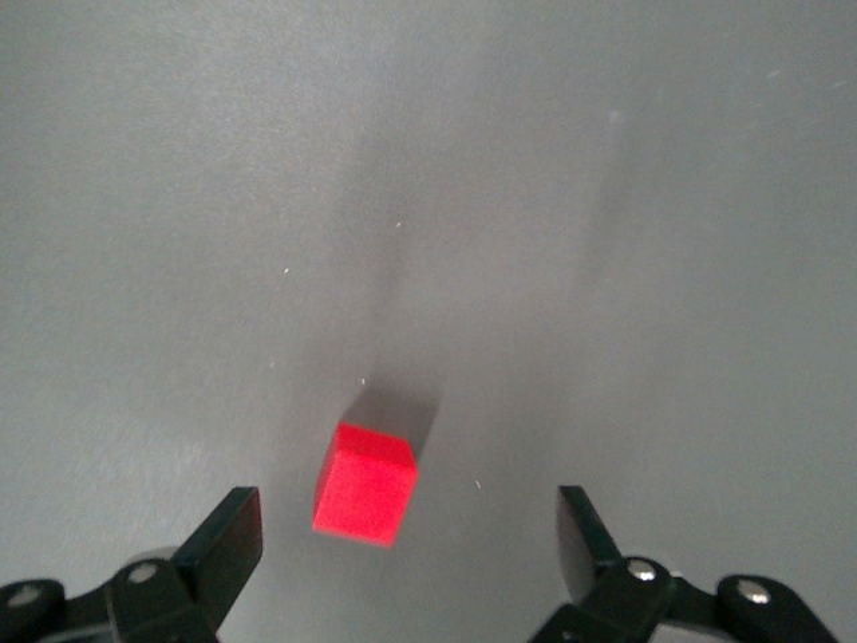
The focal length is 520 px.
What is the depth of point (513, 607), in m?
0.265
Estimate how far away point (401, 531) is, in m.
0.250
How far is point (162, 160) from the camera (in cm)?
21.2
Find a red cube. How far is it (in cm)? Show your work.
Pixel: (367, 478)
Edges: (351, 537), (380, 432)
Apparent size = √((380 − 351)² + (537 − 432)²) = 109 px
Actual size ≈ 4.6 cm
Distance from the camera = focal length × actual size ÷ apparent size = 520 × 4.6 ÷ 109 = 21.9 cm
